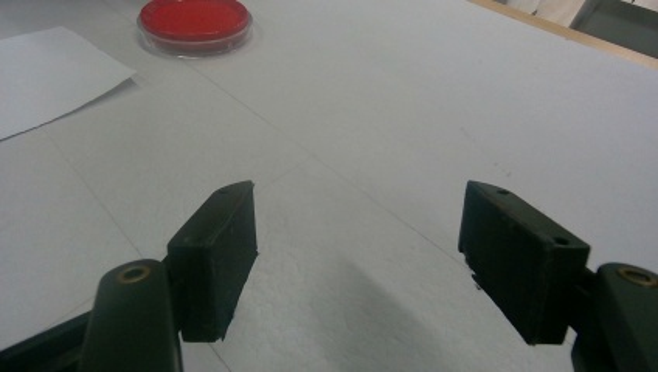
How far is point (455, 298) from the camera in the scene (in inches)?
5.20

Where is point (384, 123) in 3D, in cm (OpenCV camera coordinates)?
(3.3, -3.7, 20.3)

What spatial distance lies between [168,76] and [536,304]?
0.741 ft

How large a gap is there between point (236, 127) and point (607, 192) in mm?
205

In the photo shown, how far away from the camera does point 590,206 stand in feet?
0.567

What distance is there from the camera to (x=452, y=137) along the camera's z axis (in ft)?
0.659

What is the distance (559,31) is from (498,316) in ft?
1.303

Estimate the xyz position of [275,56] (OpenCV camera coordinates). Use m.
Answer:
(-0.038, -0.093, 0.243)

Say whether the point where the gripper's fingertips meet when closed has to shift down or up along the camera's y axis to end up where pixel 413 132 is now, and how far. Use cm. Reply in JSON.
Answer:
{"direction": "up", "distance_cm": 3.8}

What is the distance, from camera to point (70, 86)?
19.8cm

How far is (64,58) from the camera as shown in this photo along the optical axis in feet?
0.709

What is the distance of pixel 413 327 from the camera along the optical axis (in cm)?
12.3

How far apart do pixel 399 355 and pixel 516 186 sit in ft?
0.369

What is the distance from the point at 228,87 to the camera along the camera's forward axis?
0.698 feet

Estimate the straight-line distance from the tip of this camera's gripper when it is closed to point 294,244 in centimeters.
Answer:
4.2

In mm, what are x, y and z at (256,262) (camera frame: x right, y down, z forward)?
(-28, 31, 134)

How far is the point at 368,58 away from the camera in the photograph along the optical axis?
0.835 ft

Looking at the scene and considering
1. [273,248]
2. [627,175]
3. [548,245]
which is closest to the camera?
[548,245]

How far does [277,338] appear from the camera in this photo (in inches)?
4.57

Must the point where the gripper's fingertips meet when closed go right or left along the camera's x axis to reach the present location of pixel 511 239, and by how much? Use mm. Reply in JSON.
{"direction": "right", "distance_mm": 33}

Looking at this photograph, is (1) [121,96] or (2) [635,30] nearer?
(1) [121,96]

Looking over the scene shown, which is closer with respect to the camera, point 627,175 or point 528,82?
point 627,175

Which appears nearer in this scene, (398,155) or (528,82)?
(398,155)

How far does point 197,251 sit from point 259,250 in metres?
0.075

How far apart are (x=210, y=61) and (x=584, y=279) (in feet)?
0.772

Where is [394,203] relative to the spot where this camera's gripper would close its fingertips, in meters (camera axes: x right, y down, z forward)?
(0.023, 0.002, 0.050)

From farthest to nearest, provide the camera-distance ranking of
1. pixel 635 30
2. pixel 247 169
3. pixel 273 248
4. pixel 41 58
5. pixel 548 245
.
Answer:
1. pixel 635 30
2. pixel 41 58
3. pixel 247 169
4. pixel 273 248
5. pixel 548 245
